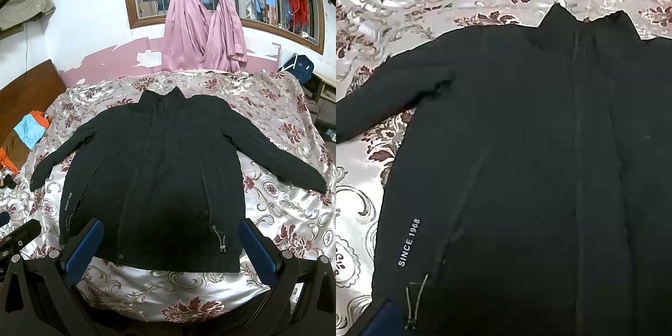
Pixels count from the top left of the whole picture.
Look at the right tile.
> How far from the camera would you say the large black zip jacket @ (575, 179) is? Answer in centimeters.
Estimated at 43.7cm.
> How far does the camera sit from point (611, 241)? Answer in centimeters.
About 36.1cm from the camera.
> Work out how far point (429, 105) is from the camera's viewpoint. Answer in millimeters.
Somewhere near 504mm.
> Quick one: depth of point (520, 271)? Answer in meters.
0.347m, roughly.
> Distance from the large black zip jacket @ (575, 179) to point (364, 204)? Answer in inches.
Around 10.8in, point to point.
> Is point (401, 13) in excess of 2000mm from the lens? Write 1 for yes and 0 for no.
0
